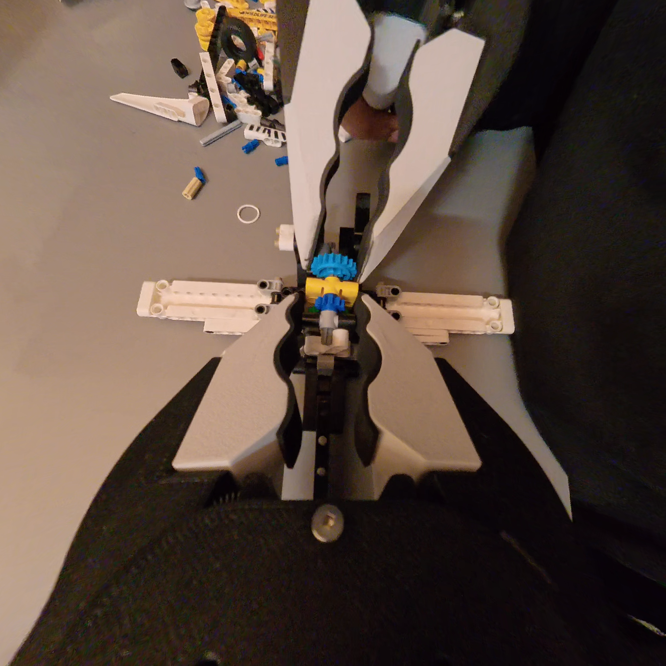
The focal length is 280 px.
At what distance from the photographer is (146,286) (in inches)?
7.29

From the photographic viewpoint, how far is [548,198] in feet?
0.571

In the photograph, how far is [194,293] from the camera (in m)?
0.186

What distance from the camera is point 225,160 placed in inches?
9.11

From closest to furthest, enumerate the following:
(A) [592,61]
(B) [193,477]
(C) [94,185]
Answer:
(B) [193,477]
(A) [592,61]
(C) [94,185]

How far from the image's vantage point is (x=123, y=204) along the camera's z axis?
215 mm

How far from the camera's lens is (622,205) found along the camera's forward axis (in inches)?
5.30

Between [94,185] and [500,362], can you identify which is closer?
[500,362]

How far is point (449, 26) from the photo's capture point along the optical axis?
11.1cm

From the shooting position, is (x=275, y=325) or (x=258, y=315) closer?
(x=275, y=325)

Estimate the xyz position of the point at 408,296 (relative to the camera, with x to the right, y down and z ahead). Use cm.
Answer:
(4.9, -2.4, 18.1)

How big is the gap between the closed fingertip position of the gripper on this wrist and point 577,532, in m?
0.204

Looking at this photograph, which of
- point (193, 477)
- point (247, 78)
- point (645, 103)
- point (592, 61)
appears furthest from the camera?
point (247, 78)

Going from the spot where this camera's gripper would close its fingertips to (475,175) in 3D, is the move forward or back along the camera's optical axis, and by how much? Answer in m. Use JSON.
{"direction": "forward", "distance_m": 0.082}

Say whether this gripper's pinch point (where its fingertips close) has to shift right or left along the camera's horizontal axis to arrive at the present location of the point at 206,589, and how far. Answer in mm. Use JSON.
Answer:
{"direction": "left", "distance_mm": 19}

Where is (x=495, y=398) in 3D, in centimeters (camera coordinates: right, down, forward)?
(10.4, 4.2, 17.9)

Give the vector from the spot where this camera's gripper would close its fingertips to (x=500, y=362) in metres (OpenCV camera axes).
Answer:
(0.112, 0.034, 0.034)

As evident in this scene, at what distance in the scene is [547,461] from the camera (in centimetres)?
16.7

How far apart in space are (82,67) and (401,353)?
0.394m

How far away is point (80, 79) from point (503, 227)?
15.45 inches

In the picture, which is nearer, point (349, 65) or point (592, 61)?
point (349, 65)

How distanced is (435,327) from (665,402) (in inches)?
3.98

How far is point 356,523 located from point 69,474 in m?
0.192

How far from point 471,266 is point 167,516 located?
22.2 centimetres

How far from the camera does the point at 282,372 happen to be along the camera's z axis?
9.2 centimetres

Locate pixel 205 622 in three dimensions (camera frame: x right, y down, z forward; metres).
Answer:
(-0.018, 0.041, 0.040)
